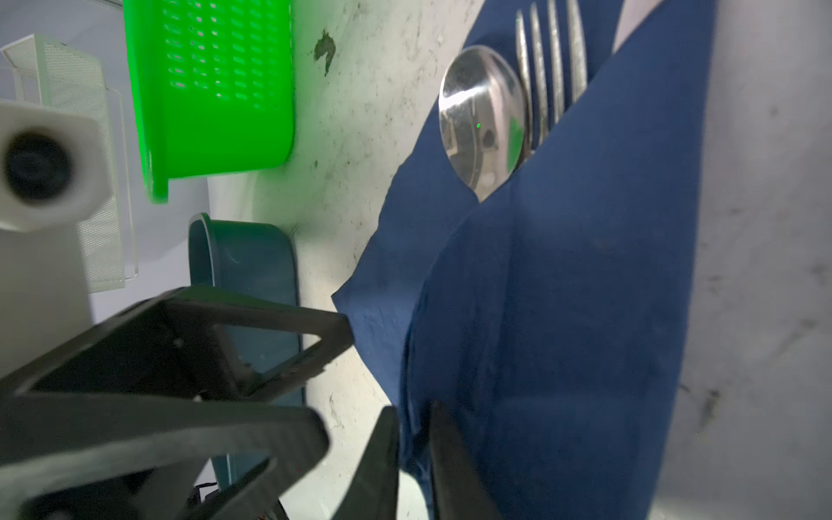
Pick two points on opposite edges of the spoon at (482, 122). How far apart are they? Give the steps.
Physical size ≈ 3.3 cm
Edge pixels: (440, 126), (525, 120)
Size in the image = √((525 − 440)² + (126 − 120)²) = 85 px
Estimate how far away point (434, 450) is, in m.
0.073
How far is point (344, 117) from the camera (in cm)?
19.2
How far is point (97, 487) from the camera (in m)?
0.078
